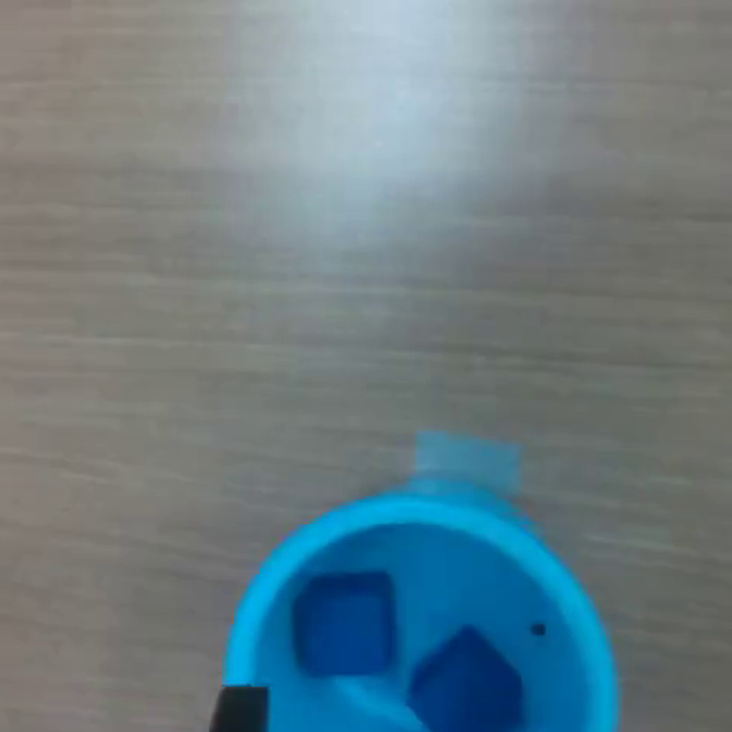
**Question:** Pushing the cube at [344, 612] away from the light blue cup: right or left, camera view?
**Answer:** left

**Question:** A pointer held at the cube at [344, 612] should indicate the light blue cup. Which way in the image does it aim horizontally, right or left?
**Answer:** right

